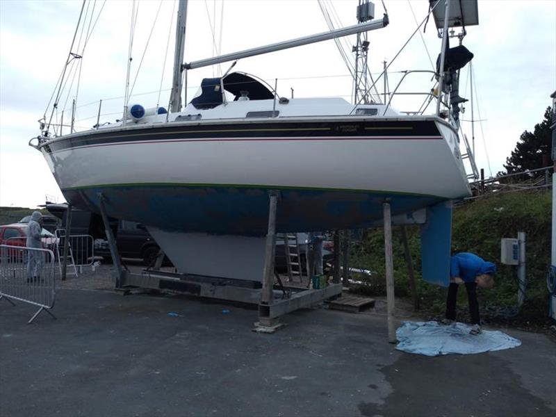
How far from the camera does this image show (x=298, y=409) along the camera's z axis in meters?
3.80

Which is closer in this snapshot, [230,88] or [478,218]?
[230,88]

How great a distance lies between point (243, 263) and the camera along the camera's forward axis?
304 inches

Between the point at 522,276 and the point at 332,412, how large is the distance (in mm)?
4407

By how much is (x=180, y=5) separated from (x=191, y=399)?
698 centimetres

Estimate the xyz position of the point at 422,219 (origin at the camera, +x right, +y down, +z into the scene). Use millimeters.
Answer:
(1870, 140, 6555)

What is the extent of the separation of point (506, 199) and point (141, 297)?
745 cm

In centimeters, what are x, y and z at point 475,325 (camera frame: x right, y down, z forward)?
(227, 135, 583)

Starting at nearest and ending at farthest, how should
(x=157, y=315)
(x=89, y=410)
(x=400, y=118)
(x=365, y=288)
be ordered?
(x=89, y=410), (x=400, y=118), (x=157, y=315), (x=365, y=288)

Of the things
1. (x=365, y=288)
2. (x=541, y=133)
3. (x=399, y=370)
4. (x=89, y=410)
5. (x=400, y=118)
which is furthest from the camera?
(x=541, y=133)

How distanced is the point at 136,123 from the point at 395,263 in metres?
5.76

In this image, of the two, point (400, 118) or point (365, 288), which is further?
point (365, 288)

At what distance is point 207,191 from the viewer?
6.89 metres

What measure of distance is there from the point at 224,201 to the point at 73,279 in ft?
17.8

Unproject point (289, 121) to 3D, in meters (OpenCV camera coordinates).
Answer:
(0.14, -1.05, 6.08)

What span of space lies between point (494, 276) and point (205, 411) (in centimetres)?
567

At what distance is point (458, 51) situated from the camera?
633 centimetres

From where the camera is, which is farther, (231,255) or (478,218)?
(478,218)

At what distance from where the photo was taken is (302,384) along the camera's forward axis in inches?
171

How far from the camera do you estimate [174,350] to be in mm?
5277

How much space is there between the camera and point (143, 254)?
12664mm

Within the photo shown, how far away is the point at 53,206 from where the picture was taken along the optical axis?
45.1 feet

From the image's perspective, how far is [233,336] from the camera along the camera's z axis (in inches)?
234
